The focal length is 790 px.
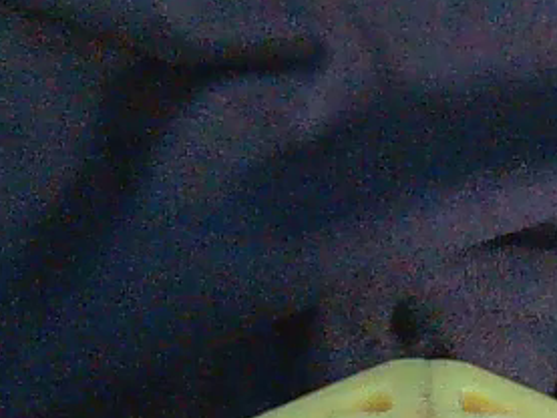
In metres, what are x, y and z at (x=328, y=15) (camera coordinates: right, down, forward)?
(0.009, -0.034, 0.136)

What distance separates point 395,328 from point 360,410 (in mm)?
41

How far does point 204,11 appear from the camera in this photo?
0.13 m

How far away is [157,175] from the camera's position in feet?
0.42

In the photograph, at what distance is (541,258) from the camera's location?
12.2 centimetres

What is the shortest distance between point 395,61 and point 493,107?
0.76 inches

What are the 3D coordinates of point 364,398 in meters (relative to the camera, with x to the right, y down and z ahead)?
(0.009, 0.020, 0.084)

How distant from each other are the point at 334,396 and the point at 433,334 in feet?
0.14

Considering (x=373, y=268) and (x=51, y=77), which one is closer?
(x=373, y=268)

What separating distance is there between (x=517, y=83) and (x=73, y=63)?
0.255 feet

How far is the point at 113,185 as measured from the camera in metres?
0.13

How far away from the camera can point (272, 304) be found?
0.12 metres

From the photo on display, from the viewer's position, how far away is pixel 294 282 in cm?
11.9

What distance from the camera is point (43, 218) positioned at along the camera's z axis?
0.13 meters

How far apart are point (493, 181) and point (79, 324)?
6.4 centimetres

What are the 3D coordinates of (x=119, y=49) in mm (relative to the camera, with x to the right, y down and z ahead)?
(-27, -28, 140)

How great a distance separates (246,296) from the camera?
0.391ft

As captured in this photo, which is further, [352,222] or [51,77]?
[51,77]

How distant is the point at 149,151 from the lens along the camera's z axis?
0.13 meters

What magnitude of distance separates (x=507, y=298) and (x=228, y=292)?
0.140ft
